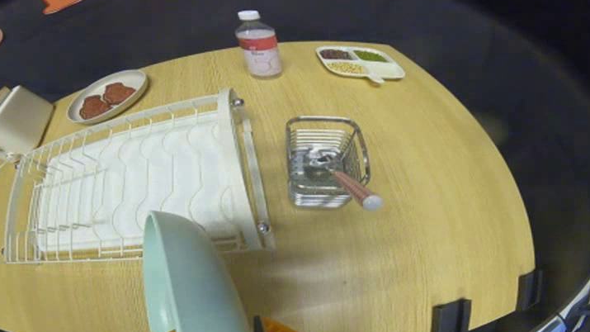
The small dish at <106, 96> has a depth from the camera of 18.2 in.
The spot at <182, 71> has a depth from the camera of 19.7 in.
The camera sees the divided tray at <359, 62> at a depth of 18.9 in.
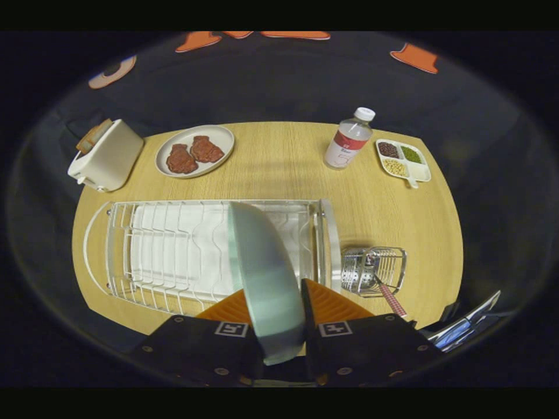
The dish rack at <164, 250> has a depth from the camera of 13.4 in.
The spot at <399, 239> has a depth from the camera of 13.8 in.
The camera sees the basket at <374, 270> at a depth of 11.9 in.
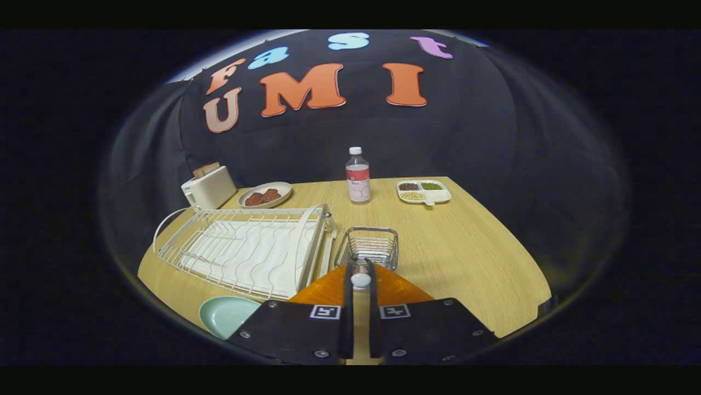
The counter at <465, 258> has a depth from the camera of 11.2 in.
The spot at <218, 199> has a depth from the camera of 22.1 in.
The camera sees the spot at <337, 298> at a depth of 3.5 in.
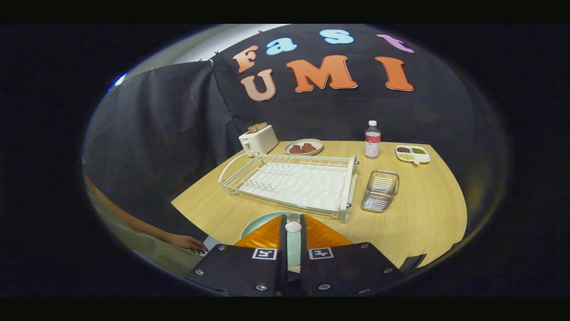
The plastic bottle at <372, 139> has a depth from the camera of 19.1 in.
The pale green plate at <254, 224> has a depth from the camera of 14.3 in.
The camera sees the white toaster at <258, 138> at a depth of 29.8 in.
